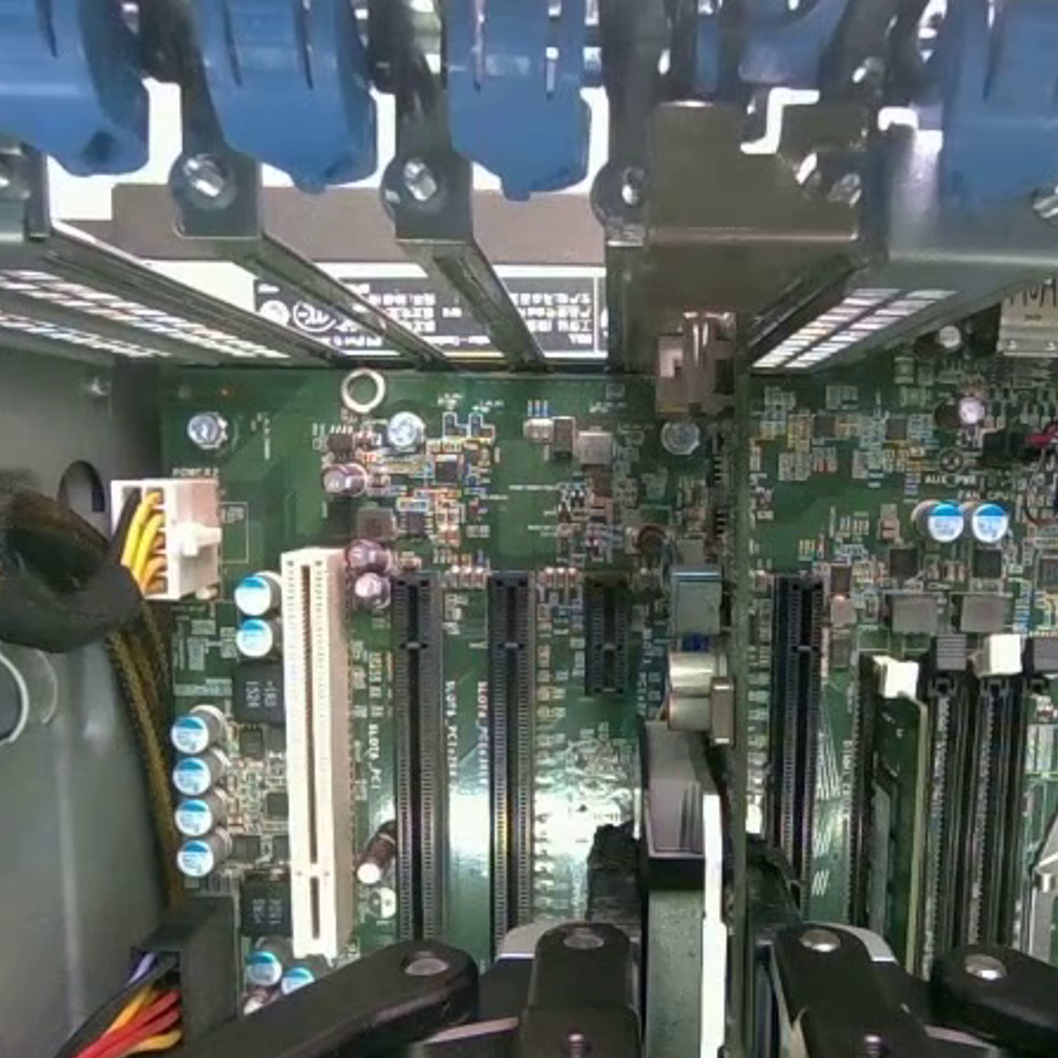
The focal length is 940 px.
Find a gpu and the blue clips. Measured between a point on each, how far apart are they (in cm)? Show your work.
Gpu: pixel (680, 936), depth ≈ 13.0 cm
Blue clips: pixel (517, 81), depth ≈ 7.6 cm
Gap across the image ≈ 9.2 cm
Depth gap = 13.0 − 7.6 = 5.4 cm
Straight-line distance = √(gap across the image² + depth gap²) = √(9.2² + 5.4²) = 10.7 cm
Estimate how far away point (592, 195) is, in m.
0.09
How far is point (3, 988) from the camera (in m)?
0.16
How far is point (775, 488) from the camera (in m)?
0.20
